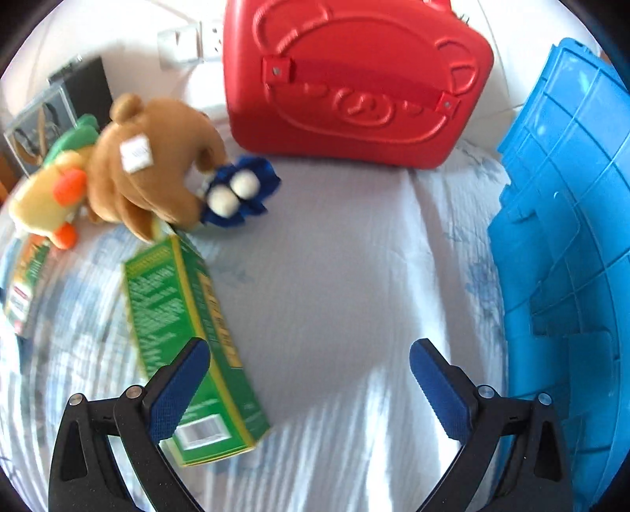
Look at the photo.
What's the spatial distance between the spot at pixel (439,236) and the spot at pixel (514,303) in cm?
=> 12
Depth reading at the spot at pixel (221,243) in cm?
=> 22
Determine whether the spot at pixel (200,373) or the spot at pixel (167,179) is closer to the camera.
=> spot at pixel (200,373)
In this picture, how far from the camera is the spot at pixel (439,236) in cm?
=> 26
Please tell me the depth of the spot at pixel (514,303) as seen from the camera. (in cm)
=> 20
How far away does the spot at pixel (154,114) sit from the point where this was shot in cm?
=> 12
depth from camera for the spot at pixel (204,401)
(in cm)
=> 11
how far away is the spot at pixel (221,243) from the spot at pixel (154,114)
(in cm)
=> 13
